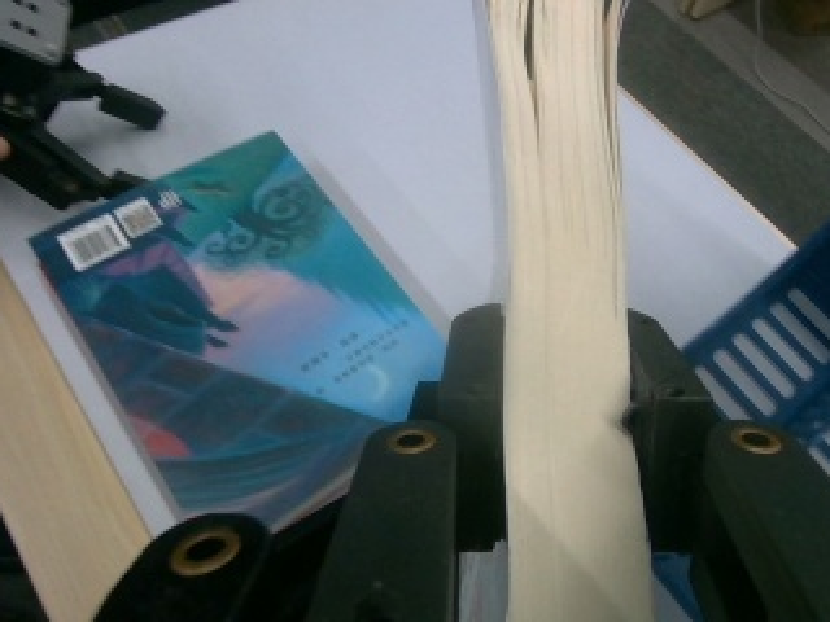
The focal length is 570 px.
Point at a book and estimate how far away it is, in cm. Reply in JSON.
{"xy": [263, 343], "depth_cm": 33.4}
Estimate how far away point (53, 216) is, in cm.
40.0
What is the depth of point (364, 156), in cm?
46.2
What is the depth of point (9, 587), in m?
0.369
